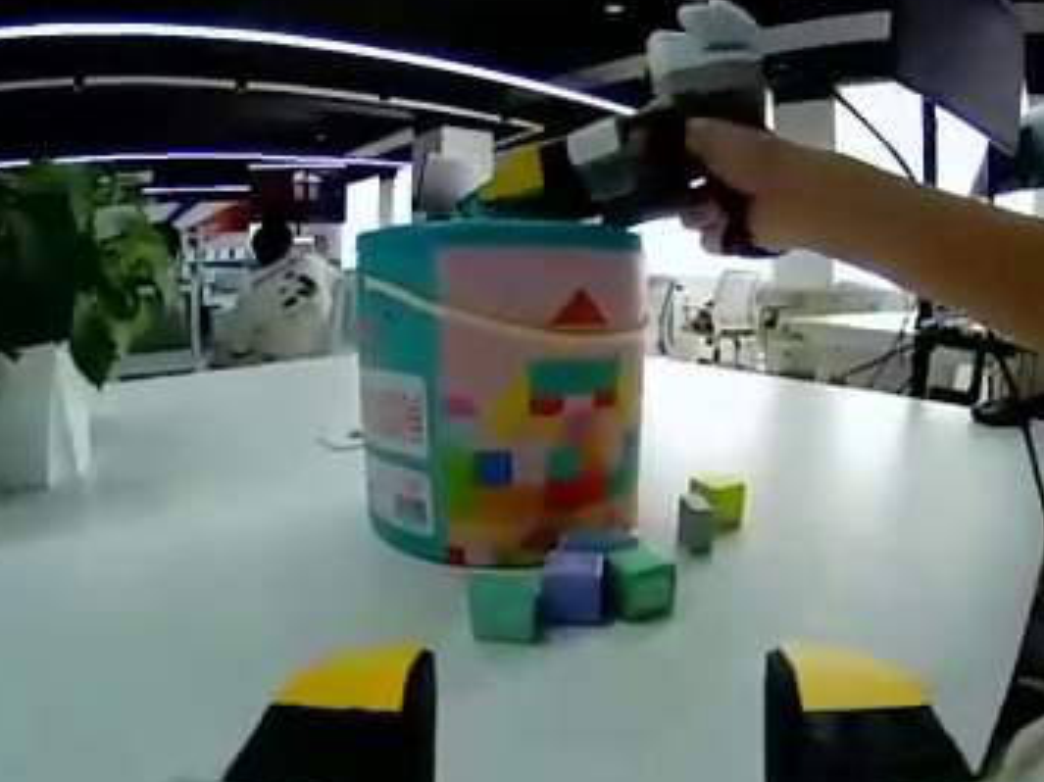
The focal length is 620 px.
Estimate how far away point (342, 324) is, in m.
2.487
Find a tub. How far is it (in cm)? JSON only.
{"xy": [501, 392], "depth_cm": 34.0}
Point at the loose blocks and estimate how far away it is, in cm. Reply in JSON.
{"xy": [574, 586], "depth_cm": 29.7}
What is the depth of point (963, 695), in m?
0.220
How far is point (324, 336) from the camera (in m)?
2.465
